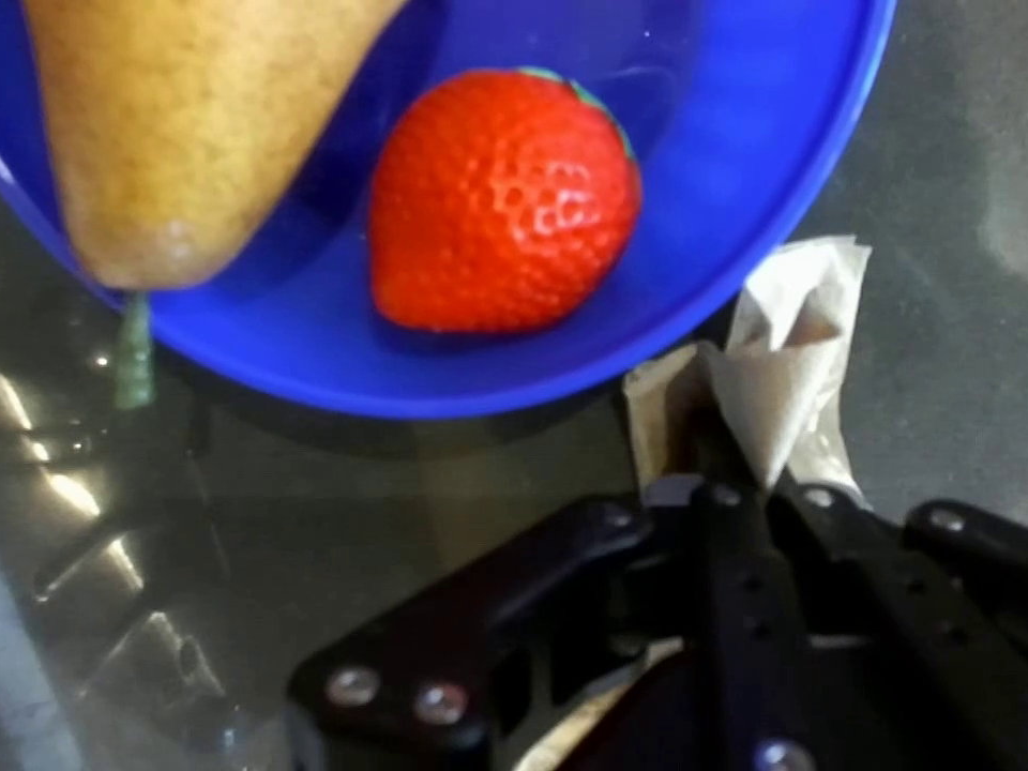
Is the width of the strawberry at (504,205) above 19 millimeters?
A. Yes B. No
A
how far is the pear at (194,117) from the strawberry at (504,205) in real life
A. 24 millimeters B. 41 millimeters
B
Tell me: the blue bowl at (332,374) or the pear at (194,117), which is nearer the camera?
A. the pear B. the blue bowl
A
